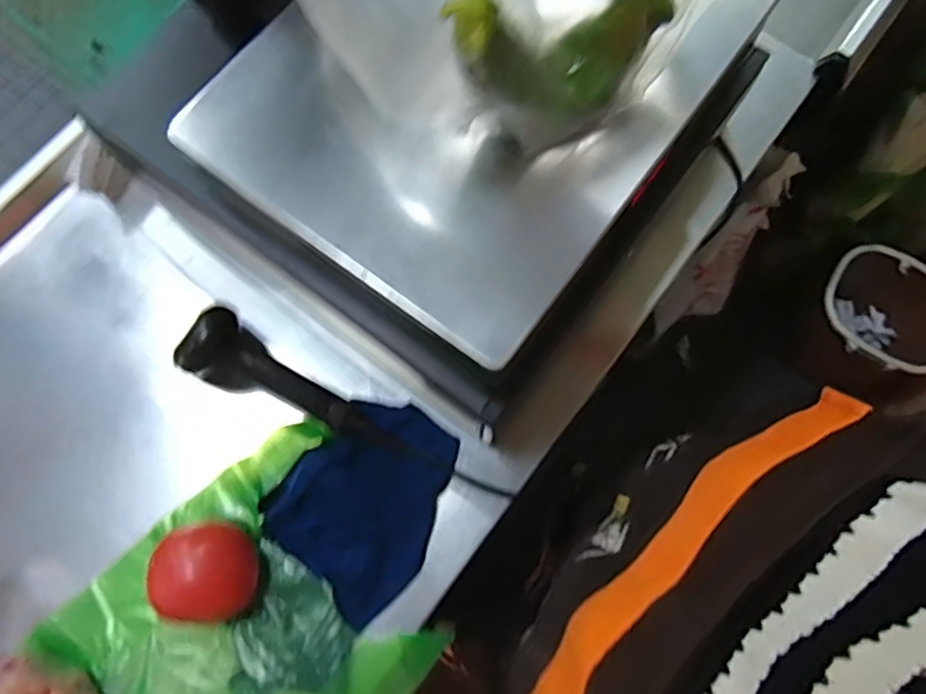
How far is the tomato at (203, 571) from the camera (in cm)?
48.7
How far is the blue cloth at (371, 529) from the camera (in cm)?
53.3
